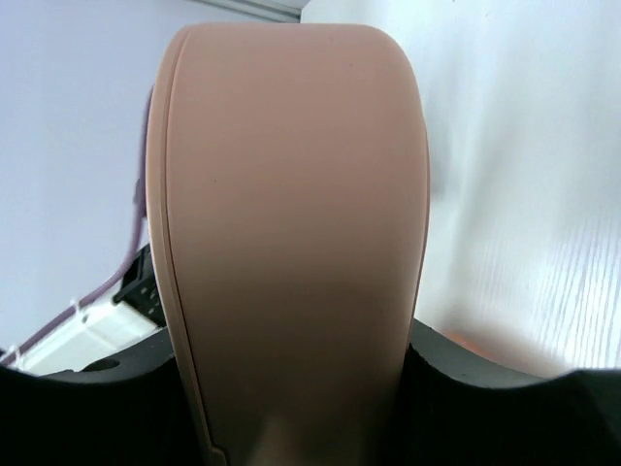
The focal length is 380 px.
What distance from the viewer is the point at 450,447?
78mm

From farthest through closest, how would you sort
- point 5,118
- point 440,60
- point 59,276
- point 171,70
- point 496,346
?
point 59,276 > point 5,118 > point 440,60 > point 496,346 > point 171,70

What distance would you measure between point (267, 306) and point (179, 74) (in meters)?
0.047

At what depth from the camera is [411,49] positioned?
41.1cm

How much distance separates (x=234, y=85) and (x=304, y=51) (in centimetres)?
1.6

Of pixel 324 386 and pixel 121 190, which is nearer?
pixel 324 386

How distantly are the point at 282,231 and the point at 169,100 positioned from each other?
3.2 cm

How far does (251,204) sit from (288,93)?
0.071 ft

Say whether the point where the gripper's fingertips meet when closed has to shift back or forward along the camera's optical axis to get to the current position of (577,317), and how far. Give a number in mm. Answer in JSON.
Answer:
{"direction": "forward", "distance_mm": 91}

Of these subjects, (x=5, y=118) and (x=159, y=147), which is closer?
(x=159, y=147)

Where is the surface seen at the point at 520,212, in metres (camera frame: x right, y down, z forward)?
(0.157, -0.018, 0.282)

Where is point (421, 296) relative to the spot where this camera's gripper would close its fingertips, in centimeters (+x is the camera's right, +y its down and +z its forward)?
(11.5, 4.0, 23.0)

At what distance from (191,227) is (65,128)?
769 millimetres

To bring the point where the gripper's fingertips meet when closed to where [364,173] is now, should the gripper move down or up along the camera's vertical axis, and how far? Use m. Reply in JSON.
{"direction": "up", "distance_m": 0.032}

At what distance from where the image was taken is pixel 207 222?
0.222 ft

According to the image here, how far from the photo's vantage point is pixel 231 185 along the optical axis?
0.067 meters

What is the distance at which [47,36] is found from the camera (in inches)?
25.44

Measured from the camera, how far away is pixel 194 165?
0.221ft

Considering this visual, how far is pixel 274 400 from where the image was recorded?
3.19 inches

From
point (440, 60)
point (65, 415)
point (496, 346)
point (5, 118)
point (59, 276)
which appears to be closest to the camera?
point (65, 415)

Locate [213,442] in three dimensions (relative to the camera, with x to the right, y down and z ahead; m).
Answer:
(-0.022, 0.047, 0.086)

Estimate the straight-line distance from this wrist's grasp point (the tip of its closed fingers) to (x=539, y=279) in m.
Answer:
0.202

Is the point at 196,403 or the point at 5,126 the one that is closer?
the point at 196,403

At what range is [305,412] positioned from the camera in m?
0.084

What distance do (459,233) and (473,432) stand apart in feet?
0.956

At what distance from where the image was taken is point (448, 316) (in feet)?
1.129

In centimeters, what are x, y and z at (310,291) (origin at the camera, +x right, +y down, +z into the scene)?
(0.0, 1.0, 7.2)
